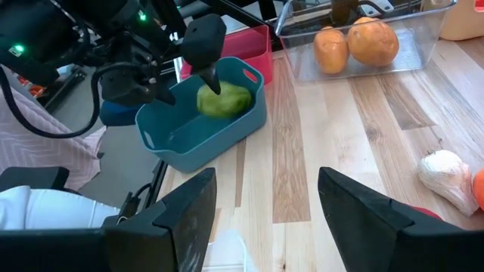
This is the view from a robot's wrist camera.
The depth at the orange pumpkin at pixel (x=373, y=44) is 0.37 meters.
From the image, the width of the orange pumpkin at pixel (x=373, y=44) is estimated at 0.08 meters.
The teal basket appears at a camera distance of 0.46 meters.
